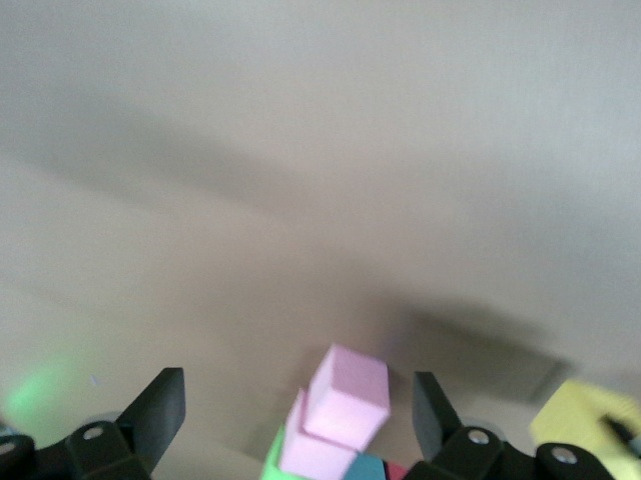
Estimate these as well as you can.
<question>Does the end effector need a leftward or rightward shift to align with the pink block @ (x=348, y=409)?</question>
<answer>To line up with the pink block @ (x=348, y=409), the gripper must shift right.</answer>
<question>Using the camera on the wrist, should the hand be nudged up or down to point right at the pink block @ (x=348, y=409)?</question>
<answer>To point straight at the pink block @ (x=348, y=409), the robot's hand shifts in its camera picture down.</answer>
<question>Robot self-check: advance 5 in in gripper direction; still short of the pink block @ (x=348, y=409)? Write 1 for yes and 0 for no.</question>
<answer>1</answer>
